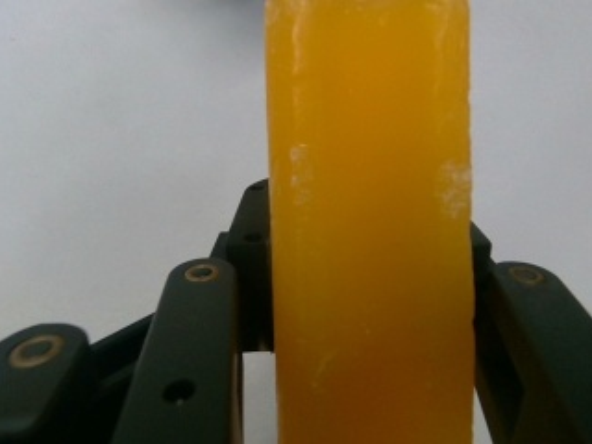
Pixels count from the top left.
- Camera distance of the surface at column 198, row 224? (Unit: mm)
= 190
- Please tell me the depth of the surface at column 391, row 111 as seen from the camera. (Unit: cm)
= 6.9
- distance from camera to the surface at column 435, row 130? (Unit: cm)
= 6.9
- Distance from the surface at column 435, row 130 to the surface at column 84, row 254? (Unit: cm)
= 17.2
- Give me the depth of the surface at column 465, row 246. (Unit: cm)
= 7.2
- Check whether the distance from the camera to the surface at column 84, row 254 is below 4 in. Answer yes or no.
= No.
